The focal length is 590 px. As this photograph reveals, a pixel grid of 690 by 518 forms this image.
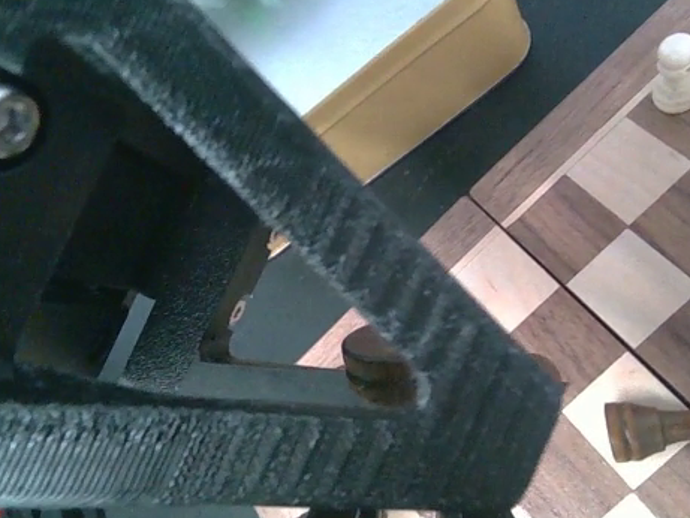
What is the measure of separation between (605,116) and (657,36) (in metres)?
0.036

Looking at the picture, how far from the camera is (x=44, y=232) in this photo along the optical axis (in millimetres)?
68

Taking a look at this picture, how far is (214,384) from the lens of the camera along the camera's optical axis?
108mm

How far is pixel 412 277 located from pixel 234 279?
56 millimetres

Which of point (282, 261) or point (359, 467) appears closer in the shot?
point (359, 467)

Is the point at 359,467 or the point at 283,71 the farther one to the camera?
the point at 283,71

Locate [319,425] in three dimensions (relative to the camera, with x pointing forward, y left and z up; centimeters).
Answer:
(6.0, 0.3, -1.7)

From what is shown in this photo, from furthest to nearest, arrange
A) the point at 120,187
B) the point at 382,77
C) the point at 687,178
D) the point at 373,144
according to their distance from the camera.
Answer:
the point at 373,144 > the point at 382,77 > the point at 687,178 > the point at 120,187

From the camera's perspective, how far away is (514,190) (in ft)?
0.705

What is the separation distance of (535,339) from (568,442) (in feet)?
0.114

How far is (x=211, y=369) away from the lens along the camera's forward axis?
109 mm

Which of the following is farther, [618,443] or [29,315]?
[618,443]

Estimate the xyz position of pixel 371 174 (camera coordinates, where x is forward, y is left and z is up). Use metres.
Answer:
(0.279, -0.013, 0.040)

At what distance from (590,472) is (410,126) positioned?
0.529 ft

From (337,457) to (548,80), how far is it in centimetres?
23.4

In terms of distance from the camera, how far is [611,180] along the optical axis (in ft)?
0.648

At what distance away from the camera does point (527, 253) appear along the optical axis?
0.205 metres

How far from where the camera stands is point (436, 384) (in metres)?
0.061

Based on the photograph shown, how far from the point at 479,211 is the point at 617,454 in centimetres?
9.8

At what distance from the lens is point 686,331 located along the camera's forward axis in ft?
0.557

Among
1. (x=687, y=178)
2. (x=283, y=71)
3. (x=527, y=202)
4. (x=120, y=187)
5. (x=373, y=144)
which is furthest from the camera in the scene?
(x=283, y=71)

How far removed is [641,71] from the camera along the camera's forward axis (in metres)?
0.205

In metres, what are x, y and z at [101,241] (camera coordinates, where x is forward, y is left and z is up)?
(0.081, 0.032, 0.002)
